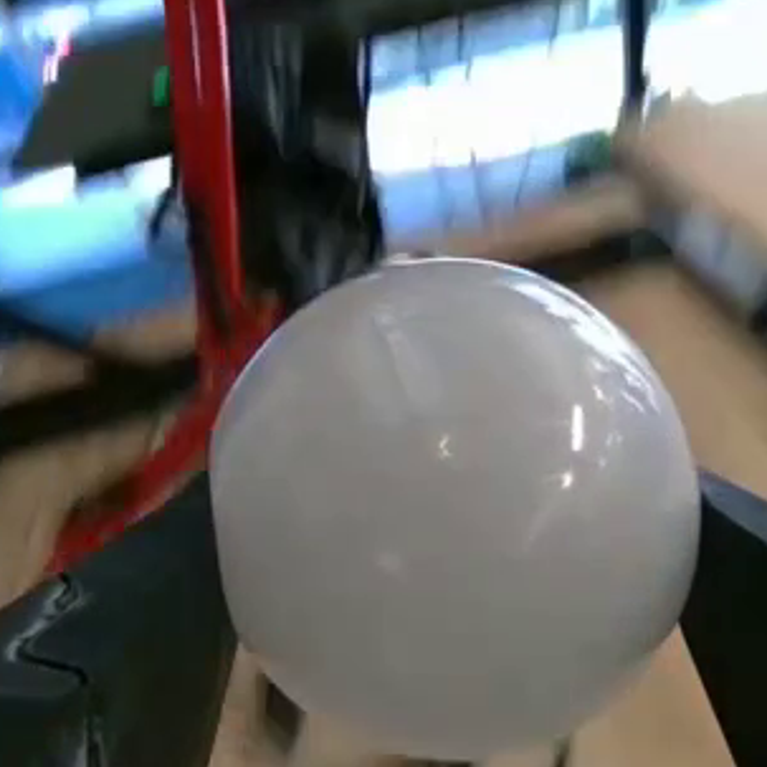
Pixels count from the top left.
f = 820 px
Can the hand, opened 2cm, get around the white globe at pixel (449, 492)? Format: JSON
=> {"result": false}
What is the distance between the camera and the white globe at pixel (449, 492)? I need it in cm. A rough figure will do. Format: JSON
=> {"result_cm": 8}
